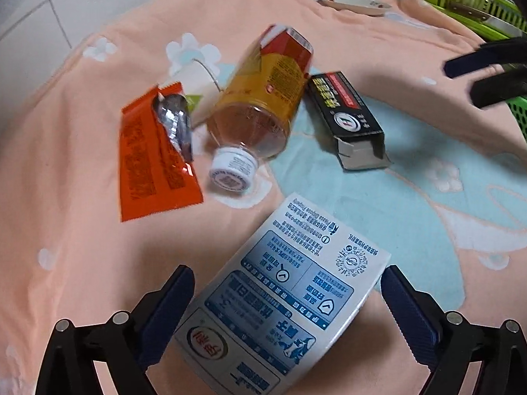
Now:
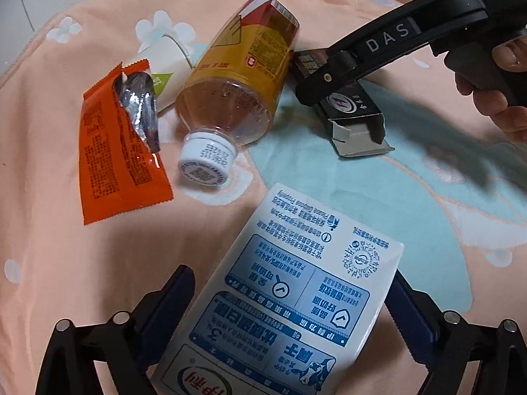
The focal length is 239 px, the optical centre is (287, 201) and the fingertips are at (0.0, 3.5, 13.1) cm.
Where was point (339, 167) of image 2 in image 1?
[344, 178]
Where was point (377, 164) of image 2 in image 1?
[379, 175]
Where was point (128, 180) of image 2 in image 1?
[164, 185]
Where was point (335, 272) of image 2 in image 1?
[328, 268]
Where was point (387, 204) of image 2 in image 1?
[385, 211]
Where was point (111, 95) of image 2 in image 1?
[150, 112]
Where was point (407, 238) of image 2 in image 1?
[403, 241]
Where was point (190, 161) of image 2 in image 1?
[219, 170]
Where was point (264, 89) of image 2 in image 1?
[280, 112]
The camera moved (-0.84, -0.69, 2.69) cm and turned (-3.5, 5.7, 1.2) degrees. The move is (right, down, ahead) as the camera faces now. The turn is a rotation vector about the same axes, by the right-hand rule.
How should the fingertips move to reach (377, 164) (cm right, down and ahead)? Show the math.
In image 1: (379, 175)
Lens distortion: small
With the camera's turn undone = (379, 175) rotated by (3.5, -5.7, -1.2) degrees = (353, 160)
Disparity in x = 353 - 377 = -24 px
Pixels from centre = 353 - 287 = 66 px
Depth = (focal length * move right - pixels from centre * move ahead) / disparity = (239 * (-0.84) - 66 * 2.69) / (-24) = (-200.76 - 177.54) / (-24) = -378.3 / (-24) = 15.8 cm
Right of the camera ≈ 6.4 cm
Down from the camera ≈ -2.6 cm
From the fingertips = (right, down, depth) - fingertips = (6.4, -2.6, 15.8) - (0.0, 3.5, 13.1) = (6.4, -6.1, 2.7) cm
Between the fingers? no
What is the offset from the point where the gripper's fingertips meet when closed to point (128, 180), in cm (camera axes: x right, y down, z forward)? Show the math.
In image 1: (164, 185)
Lens distortion: too large to triangulate
Estimated depth ≈ 13.7 cm
Right of the camera ≈ -10.9 cm
Down from the camera ≈ -1.4 cm
From the fingertips = (right, down, depth) - fingertips = (-10.9, -1.4, 13.7) - (0.0, 3.5, 13.1) = (-10.9, -4.9, 0.6) cm
Between the fingers? no
